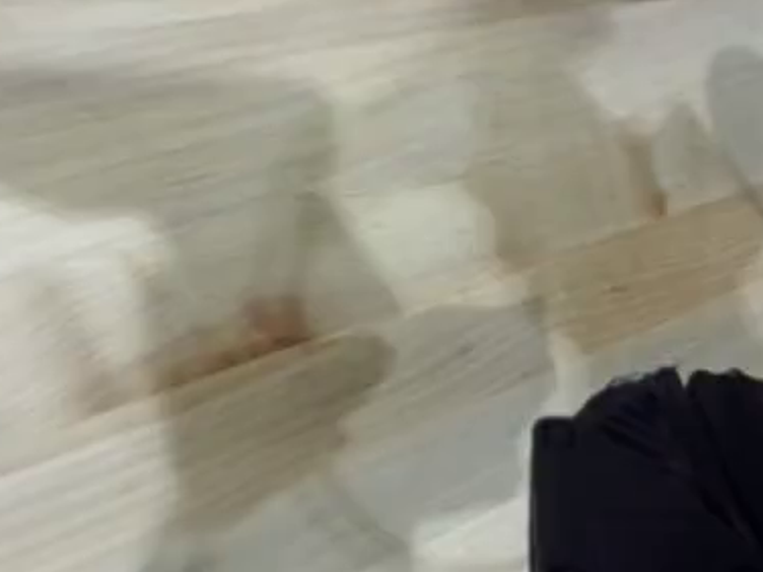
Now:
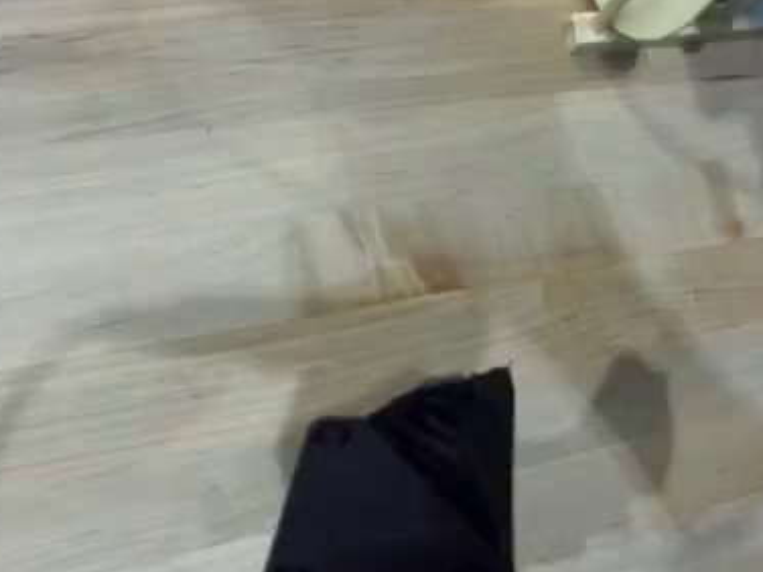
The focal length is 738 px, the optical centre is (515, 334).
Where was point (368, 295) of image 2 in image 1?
[184, 366]
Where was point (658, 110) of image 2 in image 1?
[562, 52]
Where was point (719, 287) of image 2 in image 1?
[639, 279]
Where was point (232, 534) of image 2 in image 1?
out of view
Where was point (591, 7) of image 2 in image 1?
out of view
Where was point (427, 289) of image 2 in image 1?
[268, 344]
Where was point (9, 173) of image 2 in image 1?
out of view
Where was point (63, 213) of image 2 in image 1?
out of view
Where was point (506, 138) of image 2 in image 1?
[361, 109]
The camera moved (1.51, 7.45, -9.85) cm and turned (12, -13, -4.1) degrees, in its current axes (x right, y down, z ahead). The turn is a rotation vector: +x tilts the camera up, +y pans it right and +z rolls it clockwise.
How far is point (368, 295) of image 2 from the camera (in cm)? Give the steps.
In image 1: (184, 366)
Lens distortion: small
With the camera's turn undone = (184, 366) rotated by (-12, 13, 4.1) degrees = (357, 500)
Parallax in y = 500 - 295 = 205 px
Pixels from centre = 500 - 334 = 166 px
Depth = (focal length × move down - pixels from centre × move ahead) / parallax = (738 × 7.45 - 166 × (-9.85)) / 205 = (5498.1 - (-1635.1)) / 205 = 7133.2 / 205 = 34.8 cm
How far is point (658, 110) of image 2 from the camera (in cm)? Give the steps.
In image 1: (562, 52)
Lens distortion: small
With the camera's turn undone = (562, 52) rotated by (-12, 13, 4.1) degrees = (743, 221)
Parallax in y = 221 - 110 = 111 px
Pixels from centre = 221 - 334 = -113 px
Depth = (focal length × move down - pixels from centre × move ahead) / parallax = (738 × 7.45 - (-113) × (-9.85)) / 111 = (5498.1 - 1113.05) / 111 = 4385.05 / 111 = 39.5 cm
